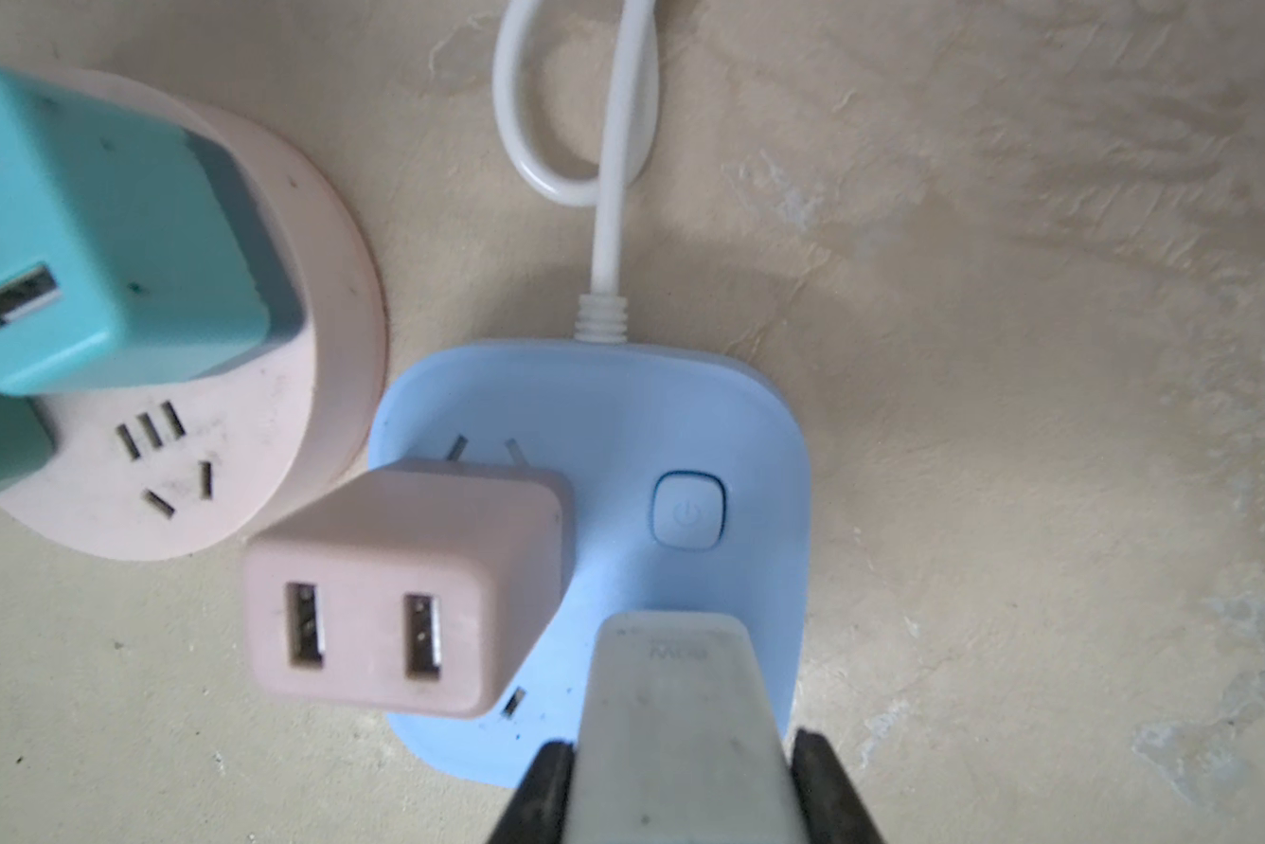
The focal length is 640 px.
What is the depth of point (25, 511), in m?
0.149
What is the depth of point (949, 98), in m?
0.146
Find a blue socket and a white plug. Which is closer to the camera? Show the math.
Blue socket: at (668, 412), depth ≈ 13.1 cm
White plug: at (682, 798), depth ≈ 7.5 cm
Depths: 7.5 < 13.1
Answer: white plug
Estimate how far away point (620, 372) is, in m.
0.132
